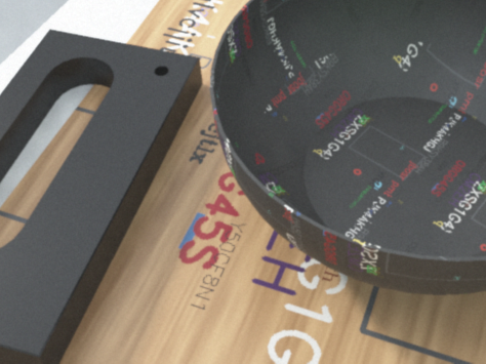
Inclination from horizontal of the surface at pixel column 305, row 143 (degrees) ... 35°
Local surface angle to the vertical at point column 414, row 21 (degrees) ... 33°
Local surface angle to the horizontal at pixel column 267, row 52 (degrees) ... 64°
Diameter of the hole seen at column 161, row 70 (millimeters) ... 6 mm
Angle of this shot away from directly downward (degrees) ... 38°
